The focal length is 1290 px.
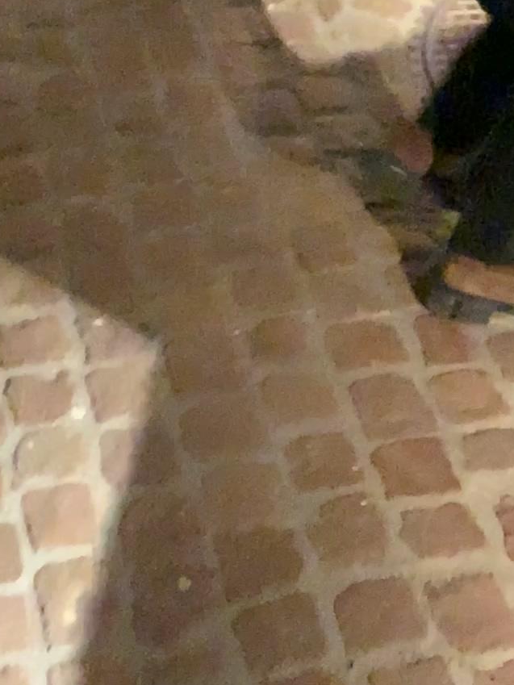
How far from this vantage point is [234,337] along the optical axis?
1739 mm

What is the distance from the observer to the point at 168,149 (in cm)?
198

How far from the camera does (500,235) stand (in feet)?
5.45

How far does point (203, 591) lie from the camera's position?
4.88ft

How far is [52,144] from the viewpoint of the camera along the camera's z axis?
6.46ft

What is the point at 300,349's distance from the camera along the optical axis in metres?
1.73

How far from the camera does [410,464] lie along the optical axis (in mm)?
1628

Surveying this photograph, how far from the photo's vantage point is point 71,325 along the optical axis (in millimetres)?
1733

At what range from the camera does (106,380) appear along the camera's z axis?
168cm
